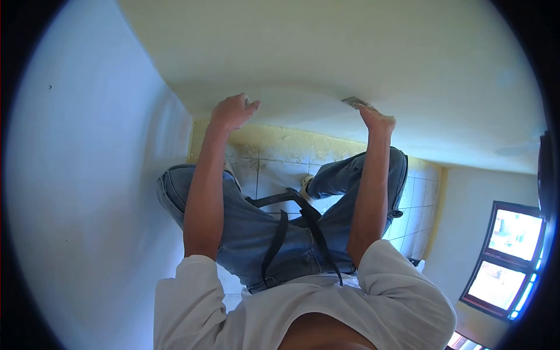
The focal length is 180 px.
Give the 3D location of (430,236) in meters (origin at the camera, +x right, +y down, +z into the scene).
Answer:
(1.886, 0.752, 1.536)

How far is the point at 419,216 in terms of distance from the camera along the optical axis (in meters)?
1.479

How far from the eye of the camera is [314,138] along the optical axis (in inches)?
40.89

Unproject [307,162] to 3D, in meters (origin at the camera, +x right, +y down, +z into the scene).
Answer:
(0.167, -0.081, 1.042)

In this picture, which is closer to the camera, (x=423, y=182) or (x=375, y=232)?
(x=375, y=232)

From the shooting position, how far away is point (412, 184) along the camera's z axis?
1378mm

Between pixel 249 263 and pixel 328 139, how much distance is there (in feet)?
2.880

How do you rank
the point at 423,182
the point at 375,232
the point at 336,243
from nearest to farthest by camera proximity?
the point at 375,232, the point at 336,243, the point at 423,182

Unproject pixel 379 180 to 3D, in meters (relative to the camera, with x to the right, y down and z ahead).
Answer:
(0.223, 0.009, 0.355)

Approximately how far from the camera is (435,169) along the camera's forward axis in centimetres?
144.5

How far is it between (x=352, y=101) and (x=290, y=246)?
0.450m

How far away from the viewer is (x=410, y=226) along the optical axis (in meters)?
1.435

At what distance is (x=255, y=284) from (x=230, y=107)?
440 millimetres

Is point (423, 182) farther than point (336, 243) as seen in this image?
Yes

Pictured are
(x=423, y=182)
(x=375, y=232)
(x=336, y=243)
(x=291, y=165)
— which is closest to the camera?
(x=375, y=232)

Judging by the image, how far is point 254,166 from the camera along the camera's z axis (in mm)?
965

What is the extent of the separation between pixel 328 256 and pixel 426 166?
68.78 inches

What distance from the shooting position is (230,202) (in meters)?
0.413

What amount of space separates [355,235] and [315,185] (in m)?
0.449

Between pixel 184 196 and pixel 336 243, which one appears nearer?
pixel 184 196

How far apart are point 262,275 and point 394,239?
5.229 ft

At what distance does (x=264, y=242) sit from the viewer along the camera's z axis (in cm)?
40.0

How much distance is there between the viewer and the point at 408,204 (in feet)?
4.562
